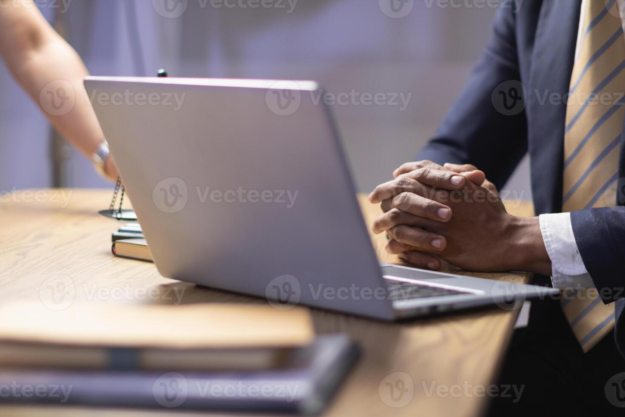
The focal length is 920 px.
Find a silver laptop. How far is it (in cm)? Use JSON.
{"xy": [260, 197], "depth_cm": 75.9}
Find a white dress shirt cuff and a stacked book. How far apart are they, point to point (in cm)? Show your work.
White dress shirt cuff: at (563, 252), depth ~ 92.7 cm
Stacked book: at (130, 243), depth ~ 96.5 cm
Difference in the image plane ~ 44.6 cm
Depth difference = 96.5 - 92.7 = 3.8 cm
Straight-line distance = sqrt(difference in the image plane**2 + depth difference**2) = sqrt(44.6**2 + 3.8**2) = 44.8 cm
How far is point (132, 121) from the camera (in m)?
0.81
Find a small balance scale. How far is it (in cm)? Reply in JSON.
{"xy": [119, 187], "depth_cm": 115.9}
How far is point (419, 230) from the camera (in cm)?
95.4
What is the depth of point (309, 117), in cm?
69.0
